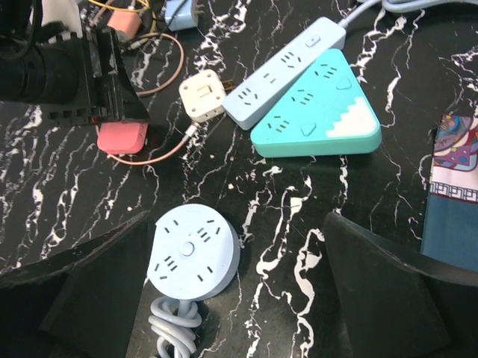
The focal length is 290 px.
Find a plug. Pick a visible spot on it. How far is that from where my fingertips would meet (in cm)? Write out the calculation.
Where the fingertips would meet: pixel (238, 220), depth ≈ 14.9 cm
Plug: pixel (202, 92), depth ≈ 38.7 cm
Forward = object depth − fingertip depth = 38.7 − 14.9 = 23.8 cm
Right of the fingertips ≈ -5.1 cm
Down from the fingertips ≈ -13.8 cm
Distance = √(forward² + right² + down²) = √(23.8² + (-5.1)² + (-13.8)²) = 28.0 cm
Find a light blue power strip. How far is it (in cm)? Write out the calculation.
Pixel: (324, 115)
Edge pixels: (257, 149), (363, 93)
Span in the image = √((363 − 257)² + (149 − 93)²) = 120 px
Physical span ≈ 12.6 cm
Distance from the camera = focal length × physical span ÷ span in the image = 290 × 12.6 ÷ 120 = 30.4 cm
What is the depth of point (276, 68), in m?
0.358
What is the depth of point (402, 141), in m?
0.321
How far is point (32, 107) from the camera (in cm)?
48.4
